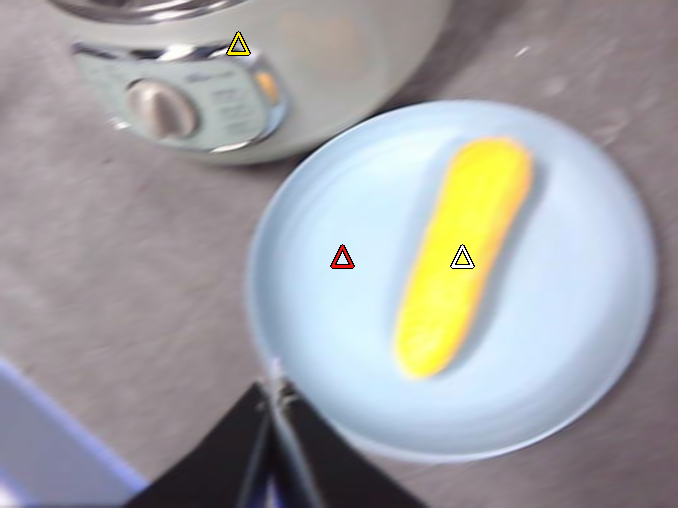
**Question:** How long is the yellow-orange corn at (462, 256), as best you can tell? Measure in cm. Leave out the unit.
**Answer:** 13.4

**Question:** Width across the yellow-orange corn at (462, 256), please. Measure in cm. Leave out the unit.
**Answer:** 3.5

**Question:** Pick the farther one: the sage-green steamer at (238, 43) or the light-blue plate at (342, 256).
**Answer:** light-blue plate

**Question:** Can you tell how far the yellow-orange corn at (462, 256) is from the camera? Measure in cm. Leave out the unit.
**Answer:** 29.0

